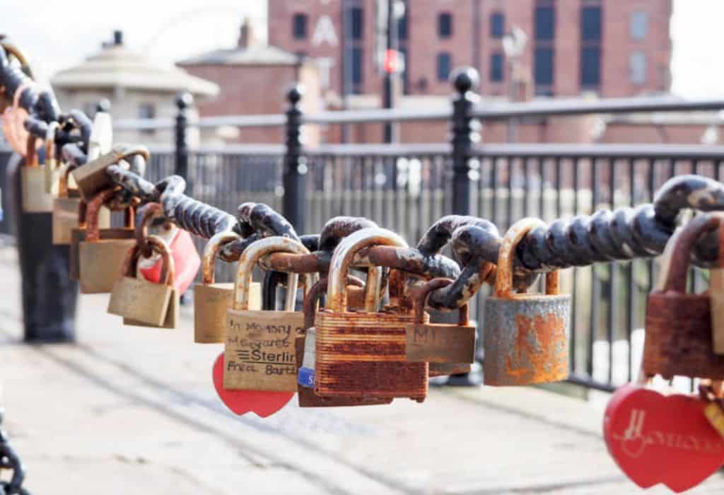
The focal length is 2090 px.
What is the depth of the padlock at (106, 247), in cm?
149.4
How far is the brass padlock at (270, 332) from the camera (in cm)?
121.3
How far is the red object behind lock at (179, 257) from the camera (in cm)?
147.3
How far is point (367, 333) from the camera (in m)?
1.11
